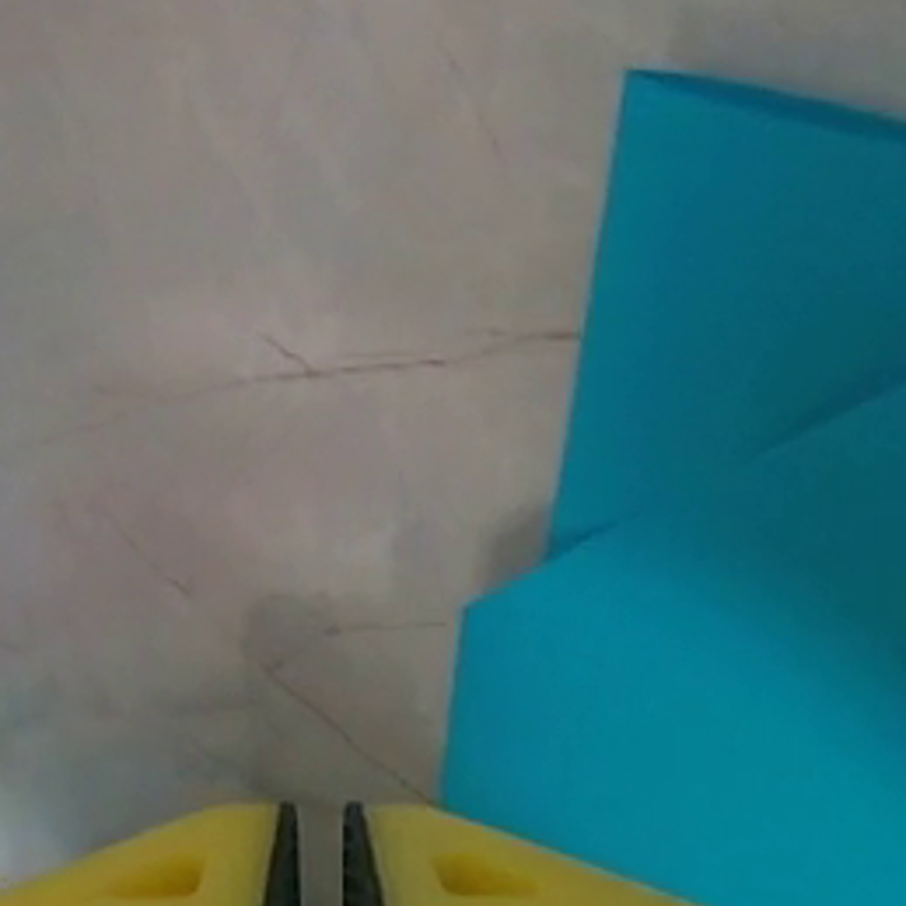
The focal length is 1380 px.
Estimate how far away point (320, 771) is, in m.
0.158
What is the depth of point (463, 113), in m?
0.120
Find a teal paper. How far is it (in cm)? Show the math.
Position in the image: (799, 253)
Edges: (757, 93), (898, 382)
Size in the image = √((898 − 757)² + (382 − 93)²) = 322 px
Real size ≈ 2.3 cm
Distance = focal length × real size / size in the image = 1380 × 2.3 / 322 = 9.9 cm
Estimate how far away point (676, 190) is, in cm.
10.5
